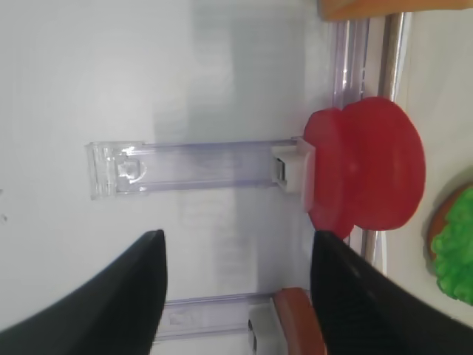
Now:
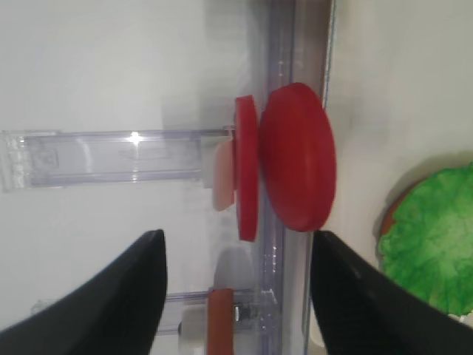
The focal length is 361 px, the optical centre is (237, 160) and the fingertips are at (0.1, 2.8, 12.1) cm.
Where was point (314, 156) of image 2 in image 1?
[403, 160]
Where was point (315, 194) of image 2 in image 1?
[404, 194]
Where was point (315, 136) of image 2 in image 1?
[405, 142]
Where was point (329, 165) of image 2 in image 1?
[418, 167]
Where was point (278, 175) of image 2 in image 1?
[362, 179]
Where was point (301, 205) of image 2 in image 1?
[389, 206]
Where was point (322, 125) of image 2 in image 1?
[411, 132]
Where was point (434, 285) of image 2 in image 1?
out of view
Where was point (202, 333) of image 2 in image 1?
[274, 330]
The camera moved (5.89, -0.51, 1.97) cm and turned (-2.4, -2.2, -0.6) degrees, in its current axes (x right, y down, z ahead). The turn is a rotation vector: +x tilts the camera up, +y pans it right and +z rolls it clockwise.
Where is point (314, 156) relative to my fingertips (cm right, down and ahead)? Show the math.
Match in image 1: (403, 160)
Lens distortion: small
Corrected for the turn = (403, 160) rotated by (2.4, 2.2, 0.6) degrees = (420, 147)
Disparity in x = 420 - 314 = 106 px
Pixels from centre = 420 - 237 = 183 px
Depth = (focal length × move right - pixels from centre × move ahead) / disparity = (361 × 5.89 - 183 × 1.97) / 106 = (2126.29 - 360.51) / 106 = 1765.78 / 106 = 16.7 cm
Right of the camera = (x - centre x) × depth / focal length = (314 - 237) × 16.7 / 361 = 3.6 cm
Down from the camera = (y - centre y) × depth / focal length = (156 - 160) × 16.7 / 361 = -0.2 cm
Offset = (right, down, depth) - fingertips = (3.6, -0.2, 16.7) - (0.1, 2.8, 12.1) = (3.5, -3.0, 4.6) cm
Between the fingers? no
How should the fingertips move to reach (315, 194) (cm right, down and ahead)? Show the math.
Match in image 1: (404, 194)
Lens distortion: small
Corrected for the turn = (404, 194) rotated by (2.4, 2.2, 0.6) degrees = (420, 181)
Disparity in x = 420 - 315 = 105 px
Pixels from centre = 420 - 237 = 183 px
Depth = (focal length × move right - pixels from centre × move ahead) / disparity = (361 × 5.89 - 183 × 1.97) / 105 = (2126.29 - 360.51) / 105 = 1765.78 / 105 = 16.8 cm
Right of the camera = (x - centre x) × depth / focal length = (315 - 237) × 16.8 / 361 = 3.6 cm
Down from the camera = (y - centre y) × depth / focal length = (194 - 160) × 16.8 / 361 = 1.6 cm
Offset = (right, down, depth) - fingertips = (3.6, 1.6, 16.8) - (0.1, 2.8, 12.1) = (3.5, -1.2, 4.7) cm
Between the fingers? no
